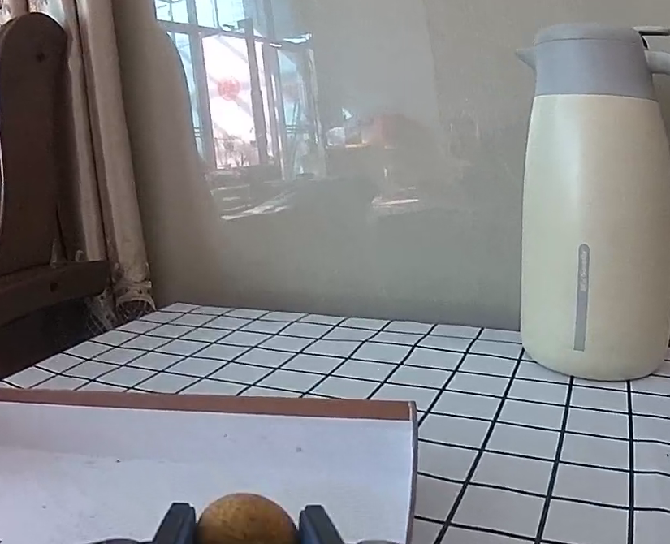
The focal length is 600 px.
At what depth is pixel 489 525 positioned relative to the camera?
0.274 metres

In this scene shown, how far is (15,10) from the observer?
0.697 metres

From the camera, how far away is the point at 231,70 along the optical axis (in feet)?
2.219

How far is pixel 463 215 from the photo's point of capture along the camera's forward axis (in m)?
0.599

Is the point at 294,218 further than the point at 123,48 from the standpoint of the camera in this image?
No

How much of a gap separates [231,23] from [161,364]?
15.85 inches

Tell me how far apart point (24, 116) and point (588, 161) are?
608 mm

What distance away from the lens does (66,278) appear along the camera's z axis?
65.2 centimetres

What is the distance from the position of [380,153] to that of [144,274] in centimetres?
34.7

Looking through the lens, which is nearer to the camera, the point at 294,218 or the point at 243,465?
the point at 243,465

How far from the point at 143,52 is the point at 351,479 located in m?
0.622

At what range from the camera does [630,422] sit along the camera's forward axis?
0.366 m

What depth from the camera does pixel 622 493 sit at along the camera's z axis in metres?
0.289

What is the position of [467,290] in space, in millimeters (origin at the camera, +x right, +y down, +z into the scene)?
(135, 16, 610)

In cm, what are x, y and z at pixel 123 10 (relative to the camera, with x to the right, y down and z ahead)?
(-26.2, -35.7, 71.7)

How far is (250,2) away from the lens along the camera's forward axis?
64.8 cm

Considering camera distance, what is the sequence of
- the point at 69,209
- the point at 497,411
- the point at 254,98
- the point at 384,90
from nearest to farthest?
the point at 497,411 → the point at 384,90 → the point at 254,98 → the point at 69,209

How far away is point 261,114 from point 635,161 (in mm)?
414

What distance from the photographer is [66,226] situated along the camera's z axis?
73.0 centimetres

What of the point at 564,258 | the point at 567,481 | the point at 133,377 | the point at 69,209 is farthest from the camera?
the point at 69,209

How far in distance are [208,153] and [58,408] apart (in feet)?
1.416

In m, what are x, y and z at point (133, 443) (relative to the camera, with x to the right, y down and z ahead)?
(-0.120, 0.102, 0.339)

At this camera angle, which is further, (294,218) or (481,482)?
(294,218)
